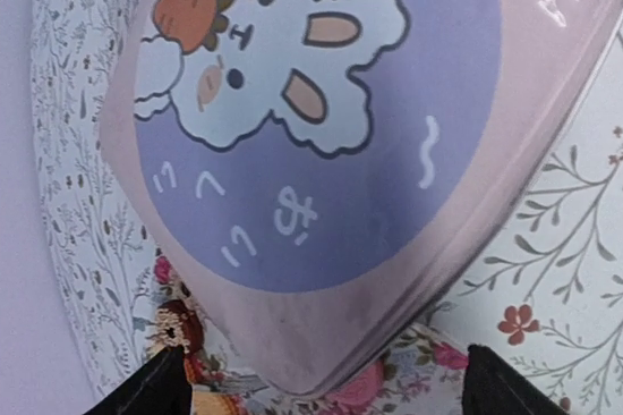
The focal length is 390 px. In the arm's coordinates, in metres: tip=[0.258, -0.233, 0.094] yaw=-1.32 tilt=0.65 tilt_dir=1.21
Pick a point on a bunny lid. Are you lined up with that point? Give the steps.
Bunny lid: at (346, 83)
Going straight down, the gripper lands at: (360, 339)
Offset right in the picture: about -0.006 m
Offset up in the picture: about 0.076 m
Picture right, in the arm's axes = (cos(yaw), sin(yaw)) = (cos(-1.32), sin(-1.32)) = (0.248, -0.969)
Picture up, in the arm's axes = (-sin(yaw), cos(yaw)) = (0.969, 0.248)
Move = offset right * picture right + offset up * picture up = -0.006 * (0.248, -0.969) + 0.076 * (0.969, 0.248) = (0.072, 0.025) m
New position = tip + move = (0.258, -0.233) + (0.072, 0.025) = (0.330, -0.208) m
Length of the move = sqrt(0.072^2 + 0.025^2) = 0.076 m
Lined up (within 0.02 m)? 0.076 >= 0.02, so no
